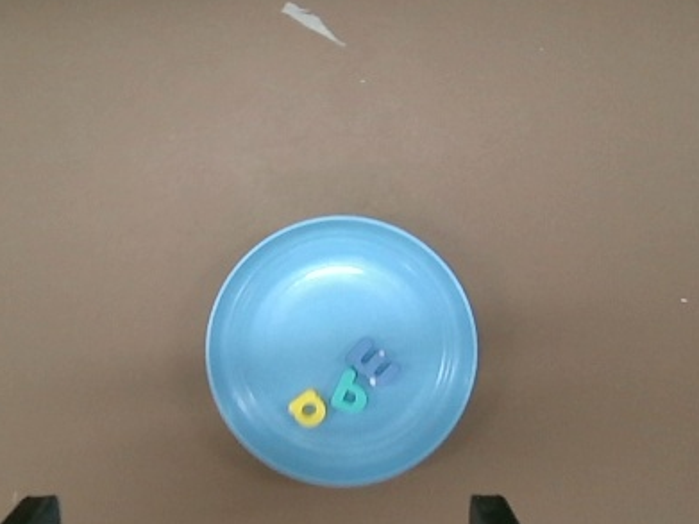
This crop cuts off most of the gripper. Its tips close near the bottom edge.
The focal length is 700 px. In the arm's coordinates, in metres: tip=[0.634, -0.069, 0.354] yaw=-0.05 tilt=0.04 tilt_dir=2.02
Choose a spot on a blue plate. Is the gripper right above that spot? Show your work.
Blue plate: pixel (328, 285)
Spot straight below the gripper: (306, 304)
Offset right in the image ≈ 0.016 m
Offset up in the image ≈ 0.014 m
Image right, in the arm's axes = (cos(yaw), sin(yaw)) = (cos(-0.05), sin(-0.05)) = (0.999, -0.050)
Image up, in the arm's axes = (-sin(yaw), cos(yaw)) = (0.050, 0.999)
Move = offset right × image right + offset up × image up = 0.016 × (0.999, -0.050) + 0.014 × (0.050, 0.999) = (0.017, 0.013) m
New position = tip + move = (0.634, -0.069) + (0.017, 0.013) = (0.651, -0.056) m
Length of the move = √(0.017² + 0.013²) = 0.021 m
Lined up (within 0.02 m)? 0.021 ≥ 0.02, so no
